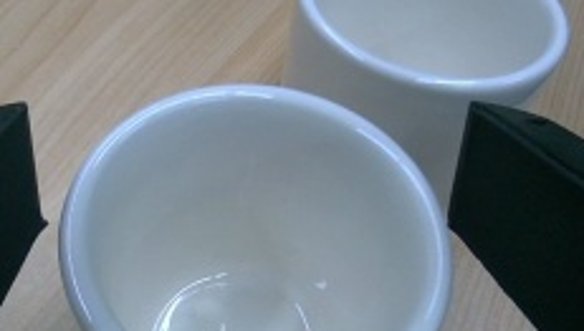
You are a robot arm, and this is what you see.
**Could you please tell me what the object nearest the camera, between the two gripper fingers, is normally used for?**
It is normally used for holding drinks.

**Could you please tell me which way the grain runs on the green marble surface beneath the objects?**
The surface is light brown wood-grain, not green marble.

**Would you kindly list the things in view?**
Two white cups, a wooden surface and black gripper fingers.

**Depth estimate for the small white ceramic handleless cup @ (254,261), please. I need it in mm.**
Approximately 145 millimeters

